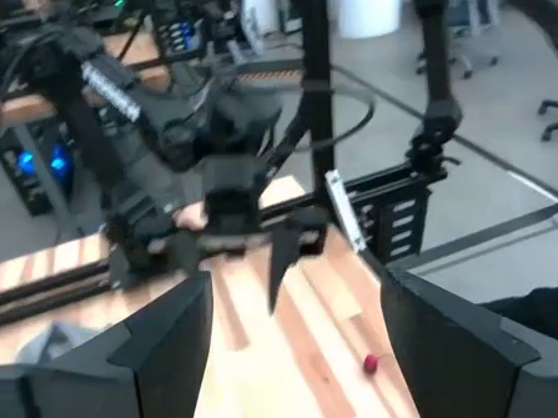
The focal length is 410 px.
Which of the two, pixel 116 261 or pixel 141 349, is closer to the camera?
pixel 141 349

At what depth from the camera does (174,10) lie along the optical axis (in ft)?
6.639

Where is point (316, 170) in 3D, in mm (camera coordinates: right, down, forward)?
(67, -71, 750)

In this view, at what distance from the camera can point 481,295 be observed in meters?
1.697

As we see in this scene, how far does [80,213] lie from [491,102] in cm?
293.9

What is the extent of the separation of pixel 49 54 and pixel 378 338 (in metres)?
0.586

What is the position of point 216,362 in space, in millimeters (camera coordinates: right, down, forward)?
(-91, 222, 574)

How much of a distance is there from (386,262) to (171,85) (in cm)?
133.8

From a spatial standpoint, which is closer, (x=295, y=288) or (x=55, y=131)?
(x=295, y=288)

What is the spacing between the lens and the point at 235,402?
523 millimetres

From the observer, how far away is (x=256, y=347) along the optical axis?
1.936ft

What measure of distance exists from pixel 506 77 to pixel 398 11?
1706mm

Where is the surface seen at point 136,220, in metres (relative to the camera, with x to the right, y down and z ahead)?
(-0.225, 0.018, 0.625)

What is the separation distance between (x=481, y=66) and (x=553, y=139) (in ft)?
4.380

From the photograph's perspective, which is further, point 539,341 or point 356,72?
point 356,72

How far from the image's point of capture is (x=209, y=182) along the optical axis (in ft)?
1.197

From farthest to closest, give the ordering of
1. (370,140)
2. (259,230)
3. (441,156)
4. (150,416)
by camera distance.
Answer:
(370,140)
(441,156)
(259,230)
(150,416)

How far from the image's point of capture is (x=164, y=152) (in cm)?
45.9

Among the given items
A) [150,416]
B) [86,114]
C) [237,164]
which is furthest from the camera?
[86,114]

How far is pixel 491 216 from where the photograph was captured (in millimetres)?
2084

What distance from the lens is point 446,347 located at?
3.02 inches

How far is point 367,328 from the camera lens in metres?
0.598

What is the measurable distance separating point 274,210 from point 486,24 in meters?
3.419
